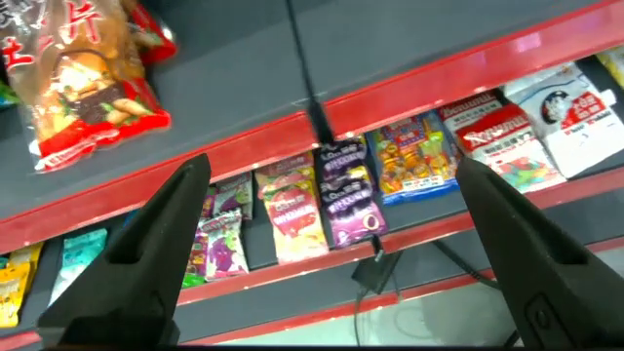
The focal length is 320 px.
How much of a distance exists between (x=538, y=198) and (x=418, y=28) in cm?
48.1

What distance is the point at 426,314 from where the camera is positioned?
945mm

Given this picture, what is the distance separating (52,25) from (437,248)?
97.8 cm

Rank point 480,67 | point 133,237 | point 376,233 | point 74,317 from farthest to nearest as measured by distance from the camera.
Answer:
point 376,233
point 480,67
point 133,237
point 74,317

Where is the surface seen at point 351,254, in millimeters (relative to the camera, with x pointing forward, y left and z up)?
(657, -78, -147)

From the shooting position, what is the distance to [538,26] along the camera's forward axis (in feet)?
0.82

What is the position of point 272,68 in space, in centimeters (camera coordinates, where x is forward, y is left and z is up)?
(33.4, 4.3, 12.0)

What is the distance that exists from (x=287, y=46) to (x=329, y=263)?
1.503ft

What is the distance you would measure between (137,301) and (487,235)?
0.10m

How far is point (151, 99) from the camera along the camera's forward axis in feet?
1.14

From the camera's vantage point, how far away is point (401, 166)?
64.9cm

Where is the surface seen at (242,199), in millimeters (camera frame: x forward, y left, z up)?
(757, 168, -38)

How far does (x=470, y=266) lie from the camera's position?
0.92 metres

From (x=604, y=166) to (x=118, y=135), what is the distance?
769 mm

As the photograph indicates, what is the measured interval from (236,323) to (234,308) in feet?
0.15

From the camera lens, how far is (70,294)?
2.75 inches

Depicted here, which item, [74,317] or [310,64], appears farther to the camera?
[310,64]

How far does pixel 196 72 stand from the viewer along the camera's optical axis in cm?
37.6

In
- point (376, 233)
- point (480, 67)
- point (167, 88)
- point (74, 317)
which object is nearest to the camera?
point (74, 317)

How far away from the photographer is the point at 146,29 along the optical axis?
400 millimetres

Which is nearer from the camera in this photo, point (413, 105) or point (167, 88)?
point (413, 105)

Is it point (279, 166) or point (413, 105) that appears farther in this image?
point (279, 166)

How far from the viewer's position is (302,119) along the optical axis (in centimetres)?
29.7
